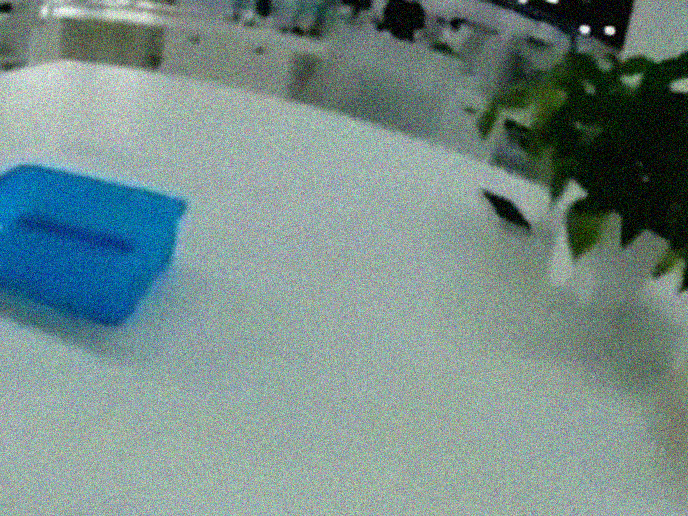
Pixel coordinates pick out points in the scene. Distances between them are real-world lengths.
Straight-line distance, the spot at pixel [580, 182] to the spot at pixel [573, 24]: 200.9 in.
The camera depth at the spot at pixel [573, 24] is 175.5 in.
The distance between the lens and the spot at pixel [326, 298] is 16.7 in.
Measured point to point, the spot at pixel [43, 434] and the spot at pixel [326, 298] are 10.1 in apart.
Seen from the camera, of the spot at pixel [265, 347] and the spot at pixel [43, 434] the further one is the spot at pixel [265, 347].
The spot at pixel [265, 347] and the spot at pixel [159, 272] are 4.1 in apart.
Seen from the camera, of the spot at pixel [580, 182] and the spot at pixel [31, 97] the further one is the spot at pixel [31, 97].
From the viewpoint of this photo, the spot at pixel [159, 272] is 14.4 in away.
